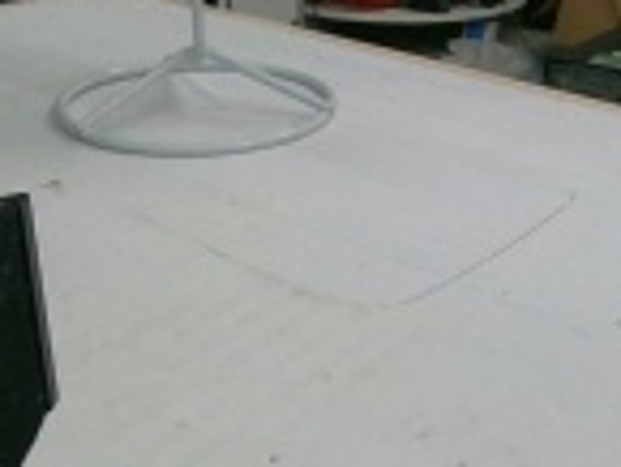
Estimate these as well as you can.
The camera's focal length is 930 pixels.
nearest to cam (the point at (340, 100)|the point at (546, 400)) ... the point at (546, 400)
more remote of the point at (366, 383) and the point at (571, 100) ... the point at (571, 100)
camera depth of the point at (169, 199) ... 371 millimeters
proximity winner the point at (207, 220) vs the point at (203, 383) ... the point at (203, 383)
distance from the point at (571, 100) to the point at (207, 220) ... 229 millimeters
